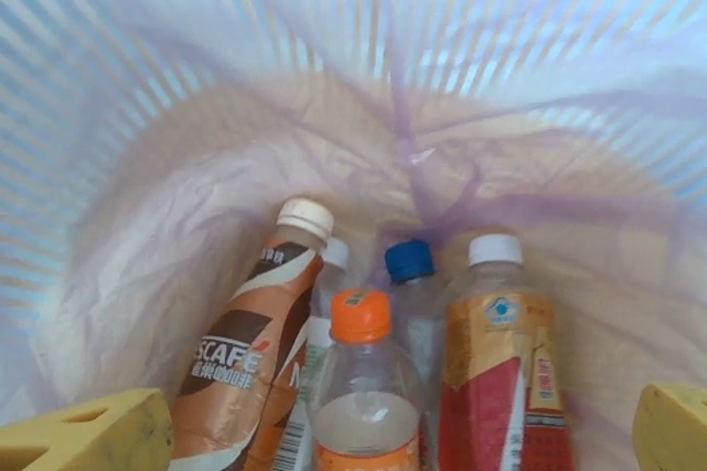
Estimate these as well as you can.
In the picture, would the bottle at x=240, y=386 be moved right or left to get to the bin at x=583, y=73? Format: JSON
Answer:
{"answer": "right"}
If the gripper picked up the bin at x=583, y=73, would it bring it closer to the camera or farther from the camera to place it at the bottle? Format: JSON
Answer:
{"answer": "farther"}
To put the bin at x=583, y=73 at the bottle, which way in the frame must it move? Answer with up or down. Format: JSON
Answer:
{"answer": "down"}
